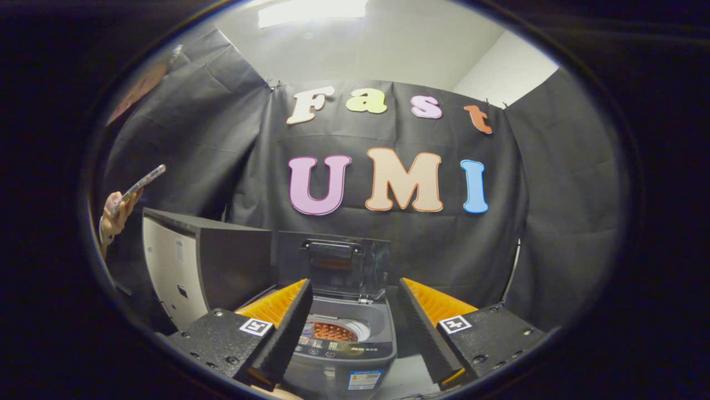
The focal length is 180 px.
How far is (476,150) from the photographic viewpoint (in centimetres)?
77.7

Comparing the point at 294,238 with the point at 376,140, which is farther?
the point at 376,140

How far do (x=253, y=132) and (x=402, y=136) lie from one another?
32.88 inches

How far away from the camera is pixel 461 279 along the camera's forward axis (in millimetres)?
709

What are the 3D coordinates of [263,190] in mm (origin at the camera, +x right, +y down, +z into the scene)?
(-474, -96, 802)

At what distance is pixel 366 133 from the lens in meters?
0.81

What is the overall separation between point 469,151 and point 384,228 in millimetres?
631

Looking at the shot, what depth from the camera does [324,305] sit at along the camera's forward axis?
1.531ft

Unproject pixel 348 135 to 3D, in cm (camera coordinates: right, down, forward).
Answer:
(-5.6, -39.5, 80.9)

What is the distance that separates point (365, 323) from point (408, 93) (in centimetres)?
125.7

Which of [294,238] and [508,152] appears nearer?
[294,238]

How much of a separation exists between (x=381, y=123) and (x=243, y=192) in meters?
0.82

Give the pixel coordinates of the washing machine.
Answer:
(344, 348)

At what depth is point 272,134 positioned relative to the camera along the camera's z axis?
0.84 meters

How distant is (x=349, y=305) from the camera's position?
46.9 cm

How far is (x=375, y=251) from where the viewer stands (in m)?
0.51

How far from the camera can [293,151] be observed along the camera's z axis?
2.670 feet
